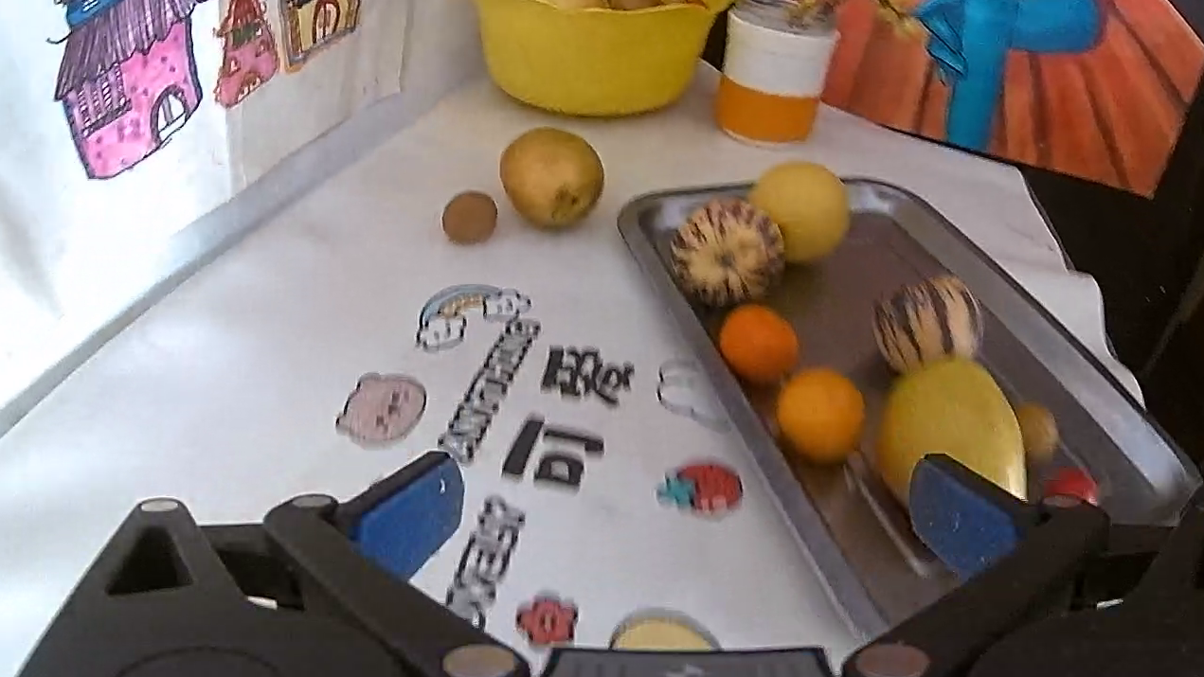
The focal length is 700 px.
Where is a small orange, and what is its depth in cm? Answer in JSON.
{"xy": [756, 340], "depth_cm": 28.0}
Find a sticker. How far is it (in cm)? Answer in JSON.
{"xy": [383, 408], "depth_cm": 24.7}
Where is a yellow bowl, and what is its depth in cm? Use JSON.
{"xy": [572, 62], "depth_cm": 44.6}
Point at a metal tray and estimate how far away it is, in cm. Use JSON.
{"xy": [846, 519], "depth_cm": 23.7}
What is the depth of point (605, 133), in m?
0.486
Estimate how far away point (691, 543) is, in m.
0.220
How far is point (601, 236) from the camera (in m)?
0.374
